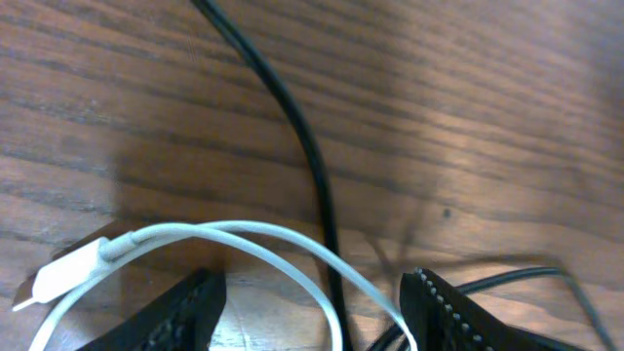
Prompt: in gripper-cam coordinates, is the small white plug at pixel x=81, y=264 an up move or a down move?
Response: The gripper should go up.

Prompt: The small white plug at pixel x=81, y=264: left or right of the hand?
Response: Left.

